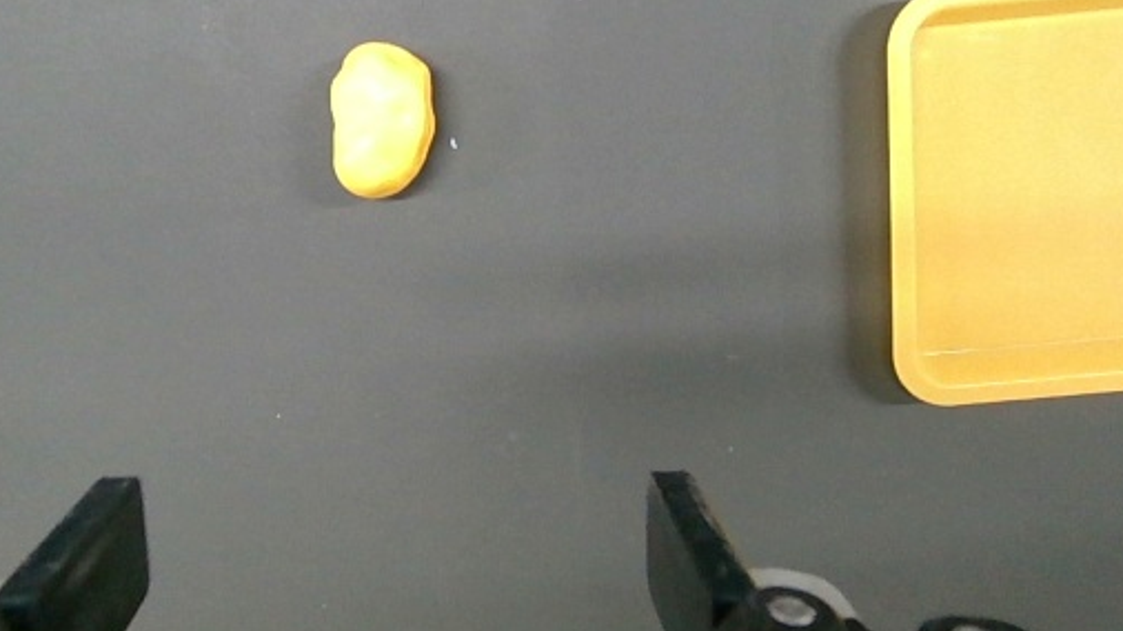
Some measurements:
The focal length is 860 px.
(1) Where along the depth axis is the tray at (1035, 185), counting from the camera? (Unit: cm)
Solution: 54.4 cm
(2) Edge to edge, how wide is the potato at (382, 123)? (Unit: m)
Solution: 0.062 m
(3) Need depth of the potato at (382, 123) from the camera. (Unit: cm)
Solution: 49.9 cm
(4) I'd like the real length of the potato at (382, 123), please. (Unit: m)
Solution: 0.094 m
